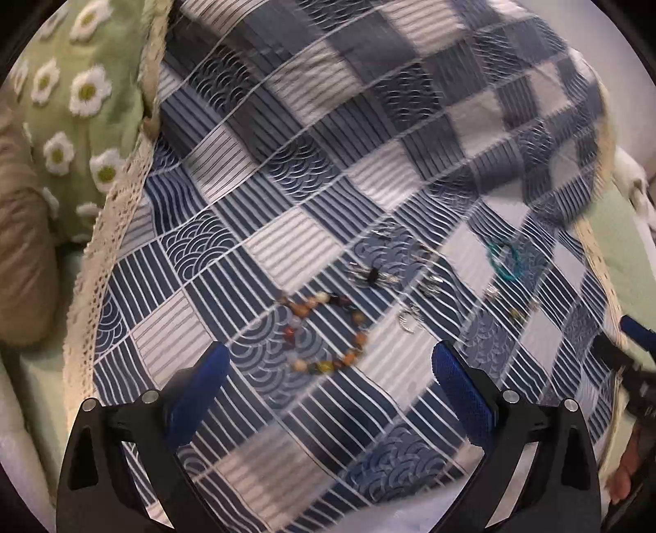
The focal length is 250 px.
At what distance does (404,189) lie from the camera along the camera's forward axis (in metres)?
0.30

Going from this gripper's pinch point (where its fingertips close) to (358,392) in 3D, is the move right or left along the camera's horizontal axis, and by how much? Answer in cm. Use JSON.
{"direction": "right", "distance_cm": 2.6}

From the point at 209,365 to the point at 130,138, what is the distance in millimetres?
239

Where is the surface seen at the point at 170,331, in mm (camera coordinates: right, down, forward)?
(-143, 53, 194)

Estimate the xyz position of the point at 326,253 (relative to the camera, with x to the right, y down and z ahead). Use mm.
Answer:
(-1, -19, 249)

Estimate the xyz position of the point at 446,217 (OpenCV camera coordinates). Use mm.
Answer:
(149, -69, 285)

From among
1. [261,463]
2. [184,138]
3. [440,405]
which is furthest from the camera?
[184,138]

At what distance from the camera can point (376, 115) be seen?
23.9cm

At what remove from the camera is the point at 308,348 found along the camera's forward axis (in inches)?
8.05

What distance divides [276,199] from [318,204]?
0.162 ft

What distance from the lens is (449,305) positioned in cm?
23.4

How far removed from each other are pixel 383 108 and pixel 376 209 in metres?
0.12

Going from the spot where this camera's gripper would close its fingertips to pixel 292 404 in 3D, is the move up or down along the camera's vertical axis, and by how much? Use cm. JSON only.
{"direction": "down", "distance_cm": 7.0}

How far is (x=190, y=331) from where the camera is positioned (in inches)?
7.77

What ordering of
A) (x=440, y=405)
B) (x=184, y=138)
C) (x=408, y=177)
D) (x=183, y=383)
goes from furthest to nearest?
(x=408, y=177) > (x=184, y=138) > (x=440, y=405) > (x=183, y=383)

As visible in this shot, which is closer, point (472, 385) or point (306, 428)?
point (472, 385)

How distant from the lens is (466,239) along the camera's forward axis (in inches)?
10.83

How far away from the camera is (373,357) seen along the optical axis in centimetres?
20.5

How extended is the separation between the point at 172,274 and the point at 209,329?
0.07 meters

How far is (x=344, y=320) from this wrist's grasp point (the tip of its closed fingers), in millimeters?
90

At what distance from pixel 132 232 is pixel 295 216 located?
0.590ft

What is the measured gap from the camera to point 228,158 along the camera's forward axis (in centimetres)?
26.2

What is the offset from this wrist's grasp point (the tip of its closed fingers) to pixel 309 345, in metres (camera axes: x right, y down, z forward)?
(-0.015, 0.026, 0.075)

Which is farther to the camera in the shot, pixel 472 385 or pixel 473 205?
pixel 473 205

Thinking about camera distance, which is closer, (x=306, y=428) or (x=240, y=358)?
(x=306, y=428)

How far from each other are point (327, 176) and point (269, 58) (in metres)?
0.16

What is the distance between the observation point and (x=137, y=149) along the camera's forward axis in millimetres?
182
